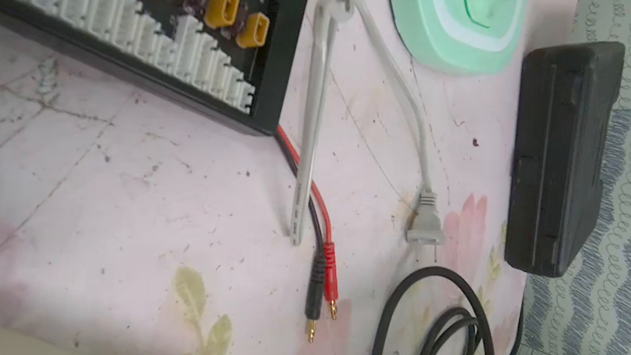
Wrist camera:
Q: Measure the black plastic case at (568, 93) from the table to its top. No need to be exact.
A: 7 centimeters
